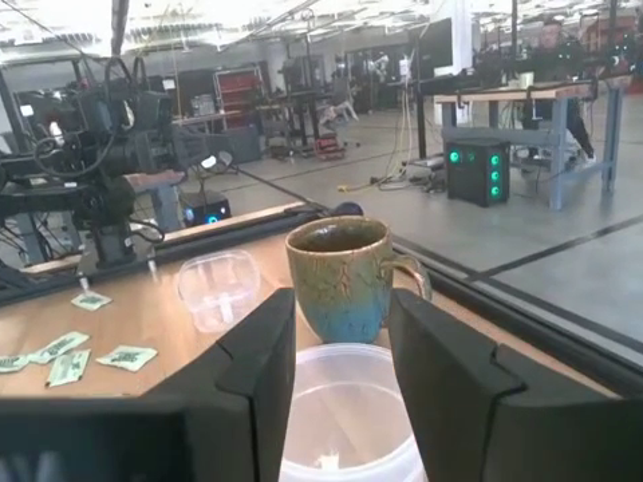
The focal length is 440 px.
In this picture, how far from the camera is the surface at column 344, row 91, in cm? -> Approx. 499.7 cm
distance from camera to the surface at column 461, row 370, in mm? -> Approx. 70 mm
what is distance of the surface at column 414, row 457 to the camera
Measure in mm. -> Approx. 213 mm
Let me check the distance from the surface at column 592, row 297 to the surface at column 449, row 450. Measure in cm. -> Approx. 238.8 cm
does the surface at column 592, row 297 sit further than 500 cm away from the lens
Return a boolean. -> False
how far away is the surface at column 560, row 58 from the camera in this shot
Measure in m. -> Approx. 3.705 m
